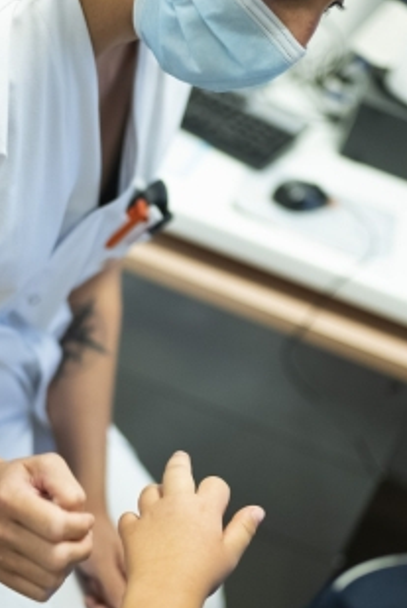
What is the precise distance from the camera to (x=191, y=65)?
1012 millimetres

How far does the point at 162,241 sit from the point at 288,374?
3.14ft

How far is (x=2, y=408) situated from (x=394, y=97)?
2.81ft

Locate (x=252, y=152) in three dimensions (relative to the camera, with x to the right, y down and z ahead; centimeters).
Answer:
(7, -22, 158)

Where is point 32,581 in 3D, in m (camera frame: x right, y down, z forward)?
(-0.14, 0.22, 0.85)

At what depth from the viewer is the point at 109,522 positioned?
4.12 ft

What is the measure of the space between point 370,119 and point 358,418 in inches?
35.6

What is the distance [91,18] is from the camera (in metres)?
1.02

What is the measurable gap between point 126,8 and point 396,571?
601mm

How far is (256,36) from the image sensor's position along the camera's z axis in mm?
991

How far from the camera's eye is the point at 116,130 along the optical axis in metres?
1.18

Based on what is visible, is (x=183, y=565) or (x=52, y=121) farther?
(x=52, y=121)

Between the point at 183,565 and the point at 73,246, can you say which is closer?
the point at 183,565

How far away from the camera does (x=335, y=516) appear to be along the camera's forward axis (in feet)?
7.35

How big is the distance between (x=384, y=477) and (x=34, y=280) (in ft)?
4.56

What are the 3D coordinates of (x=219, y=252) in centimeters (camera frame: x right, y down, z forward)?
(2, -7, 147)

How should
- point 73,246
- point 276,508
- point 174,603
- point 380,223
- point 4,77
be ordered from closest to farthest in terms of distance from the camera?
point 174,603 → point 4,77 → point 73,246 → point 380,223 → point 276,508

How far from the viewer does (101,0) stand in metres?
1.01

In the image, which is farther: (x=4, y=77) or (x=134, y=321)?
(x=134, y=321)

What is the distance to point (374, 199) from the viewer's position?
1606 millimetres

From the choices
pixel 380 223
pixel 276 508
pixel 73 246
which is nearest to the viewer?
pixel 73 246

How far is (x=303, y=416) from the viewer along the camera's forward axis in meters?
2.39

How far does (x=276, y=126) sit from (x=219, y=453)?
0.80m
